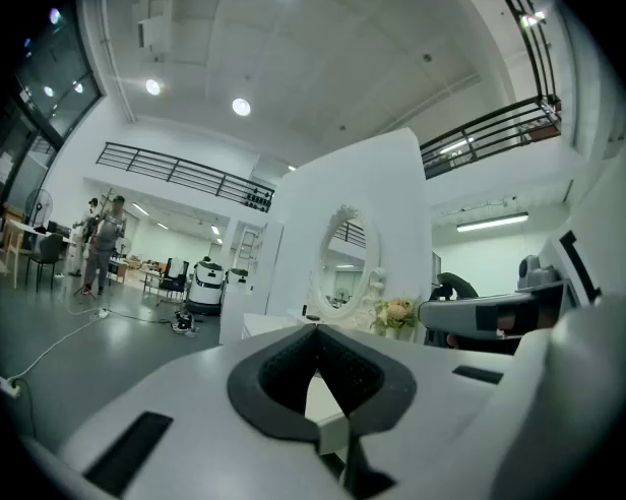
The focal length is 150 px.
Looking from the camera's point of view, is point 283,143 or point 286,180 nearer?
point 286,180

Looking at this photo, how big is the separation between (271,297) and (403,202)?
6.330 feet

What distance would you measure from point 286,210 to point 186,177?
11.431 ft

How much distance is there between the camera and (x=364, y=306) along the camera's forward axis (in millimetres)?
668

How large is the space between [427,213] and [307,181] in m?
1.84

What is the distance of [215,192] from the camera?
384.4 centimetres

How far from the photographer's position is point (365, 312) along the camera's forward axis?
651 millimetres

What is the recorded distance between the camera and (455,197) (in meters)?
1.70

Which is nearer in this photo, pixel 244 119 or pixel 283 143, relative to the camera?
pixel 244 119

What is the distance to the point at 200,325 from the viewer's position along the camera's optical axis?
223.7 centimetres

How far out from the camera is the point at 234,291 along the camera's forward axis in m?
2.06

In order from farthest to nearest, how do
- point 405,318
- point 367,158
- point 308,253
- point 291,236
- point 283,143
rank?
point 283,143 > point 291,236 > point 308,253 > point 367,158 > point 405,318

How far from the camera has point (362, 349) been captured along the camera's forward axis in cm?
7.0

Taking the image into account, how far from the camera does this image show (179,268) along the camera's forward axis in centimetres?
279.5

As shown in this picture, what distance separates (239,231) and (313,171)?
9.925ft

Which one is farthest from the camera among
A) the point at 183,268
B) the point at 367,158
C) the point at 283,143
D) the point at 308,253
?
the point at 283,143

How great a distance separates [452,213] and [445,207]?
0.909ft

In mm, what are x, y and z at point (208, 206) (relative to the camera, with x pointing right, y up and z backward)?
(-2817, 1166, -3659)

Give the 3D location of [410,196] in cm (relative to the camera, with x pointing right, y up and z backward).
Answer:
(47.8, 26.6, -66.0)

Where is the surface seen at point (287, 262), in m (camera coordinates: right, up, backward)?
(-0.319, -0.157, -1.876)

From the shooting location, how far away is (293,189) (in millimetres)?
2698

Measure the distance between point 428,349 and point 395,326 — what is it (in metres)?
0.51

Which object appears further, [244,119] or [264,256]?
[244,119]
